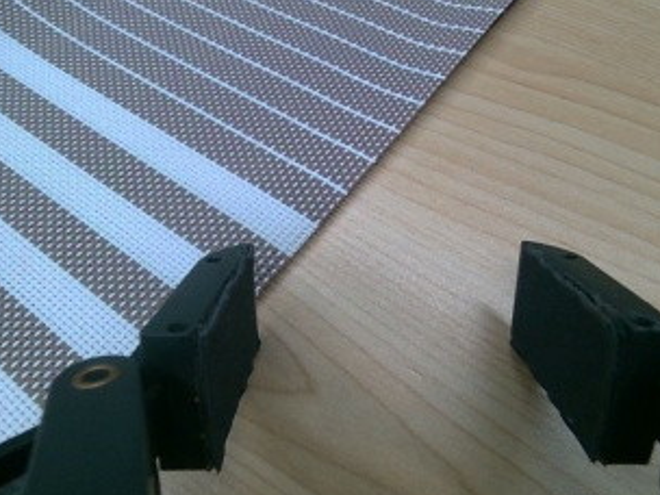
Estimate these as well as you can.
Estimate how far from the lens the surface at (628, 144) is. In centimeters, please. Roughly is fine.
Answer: approximately 14 centimeters
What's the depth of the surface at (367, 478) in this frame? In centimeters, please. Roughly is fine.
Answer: approximately 9 centimeters
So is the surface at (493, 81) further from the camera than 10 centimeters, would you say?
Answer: yes
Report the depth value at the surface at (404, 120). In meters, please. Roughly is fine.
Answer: approximately 0.14 meters
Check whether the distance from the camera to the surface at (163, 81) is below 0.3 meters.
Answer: yes
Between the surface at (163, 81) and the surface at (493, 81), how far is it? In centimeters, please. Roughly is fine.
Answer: approximately 11 centimeters
